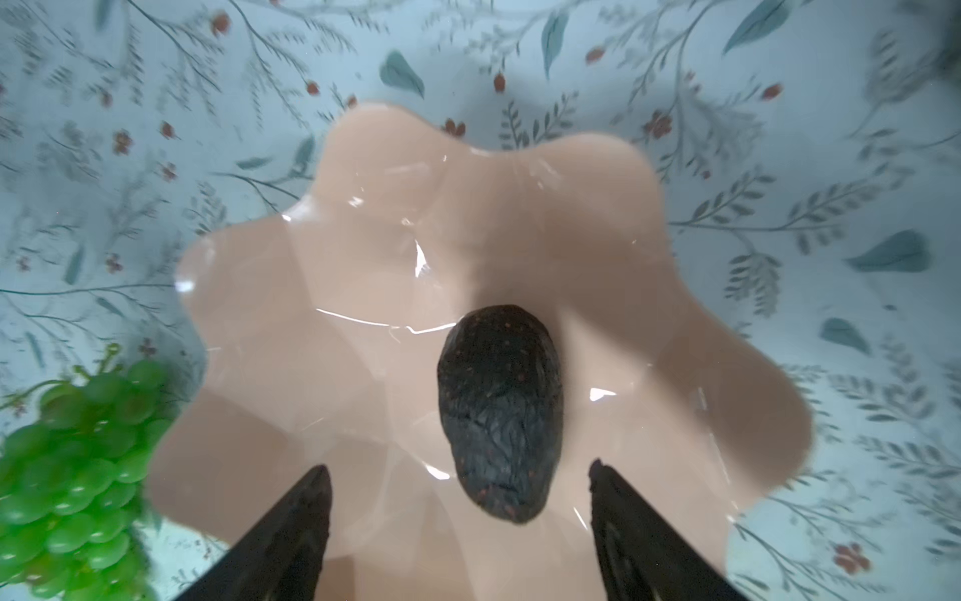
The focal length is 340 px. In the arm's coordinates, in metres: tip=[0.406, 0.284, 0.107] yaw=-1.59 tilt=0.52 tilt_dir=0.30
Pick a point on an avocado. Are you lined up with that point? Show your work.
Avocado: at (499, 411)
Where the gripper would land: (482, 439)
Offset right in the image ~ 0.006 m
Offset up in the image ~ 0.011 m
Image right, in the arm's axes = (cos(yaw), sin(yaw)) = (cos(-1.59), sin(-1.59)) = (-0.019, -1.000)
Image up, in the arm's axes = (-sin(yaw), cos(yaw)) = (1.000, -0.019)
Move = offset right * image right + offset up * image up = 0.006 * (-0.019, -1.000) + 0.011 * (1.000, -0.019) = (0.011, -0.006) m
Target = tip + move = (0.406, 0.284) + (0.011, -0.006) = (0.417, 0.278) m
Length of the move = sqrt(0.011**2 + (-0.006)**2) = 0.013 m
Lined up (within 0.02 m)? 0.013 < 0.02, so yes
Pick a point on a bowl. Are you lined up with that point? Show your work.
Bowl: at (249, 291)
Where the gripper would land: (482, 439)
Offset right in the image ~ -0.105 m
Offset up in the image ~ 0.052 m
Image right, in the arm's axes = (cos(yaw), sin(yaw)) = (cos(-1.59), sin(-1.59)) = (-0.019, -1.000)
Image up, in the arm's axes = (-sin(yaw), cos(yaw)) = (1.000, -0.019)
Move = offset right * image right + offset up * image up = -0.105 * (-0.019, -1.000) + 0.052 * (1.000, -0.019) = (0.054, 0.104) m
Target = tip + move = (0.406, 0.284) + (0.054, 0.104) = (0.460, 0.388) m
Length of the move = sqrt(0.054**2 + 0.104**2) = 0.117 m
Lined up (within 0.02 m)? 0.117 >= 0.02, so no
